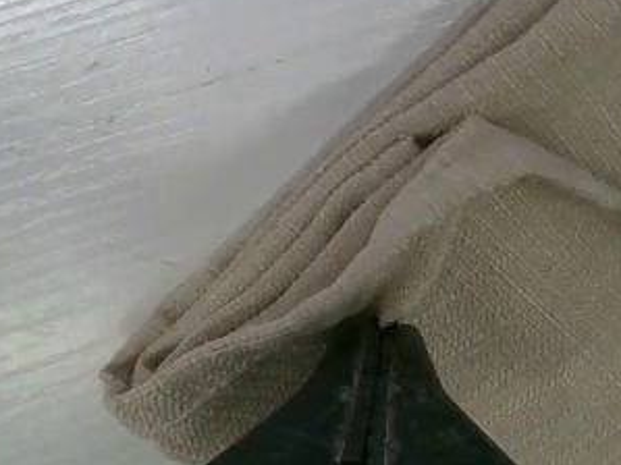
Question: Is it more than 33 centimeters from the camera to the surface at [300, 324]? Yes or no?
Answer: no

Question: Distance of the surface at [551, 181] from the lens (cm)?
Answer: about 14.2 centimeters

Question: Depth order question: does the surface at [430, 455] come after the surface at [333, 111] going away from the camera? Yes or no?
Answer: no

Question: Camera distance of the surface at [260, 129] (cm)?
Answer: about 14.2 centimeters

